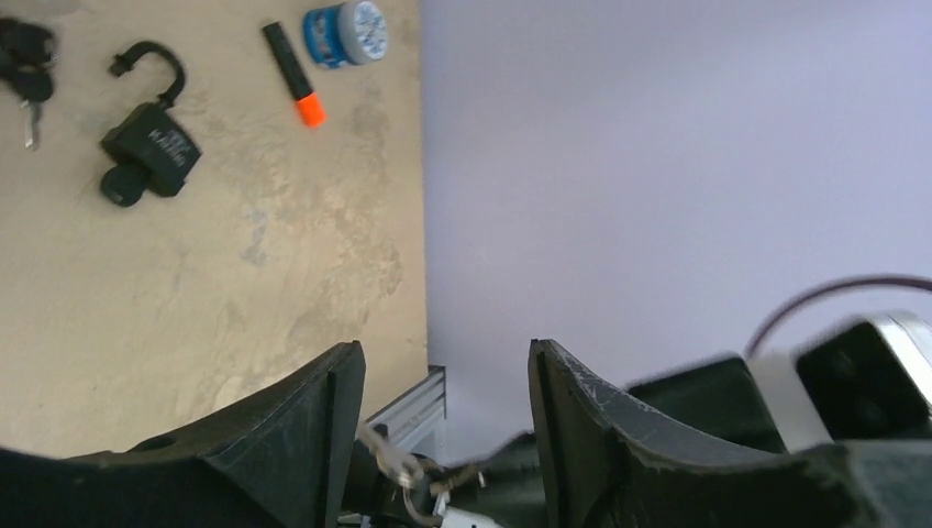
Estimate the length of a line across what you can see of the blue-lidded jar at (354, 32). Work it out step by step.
Real size: about 9.0 cm
Opposite edges: (305, 43), (386, 26)
Size in pixels = sqrt((386 - 305)^2 + (43 - 26)^2) = 83 px
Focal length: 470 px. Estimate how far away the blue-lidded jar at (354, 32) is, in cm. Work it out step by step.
Distance = focal length * real size / size in pixels = 470 * 9.0 / 83 = 51.0 cm
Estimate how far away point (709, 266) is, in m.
0.66
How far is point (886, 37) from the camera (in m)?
0.56
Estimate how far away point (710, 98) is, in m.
0.64
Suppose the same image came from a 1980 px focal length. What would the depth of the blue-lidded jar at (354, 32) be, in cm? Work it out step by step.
Distance = focal length * real size / size in pixels = 1980 * 9.0 / 83 = 214.7 cm
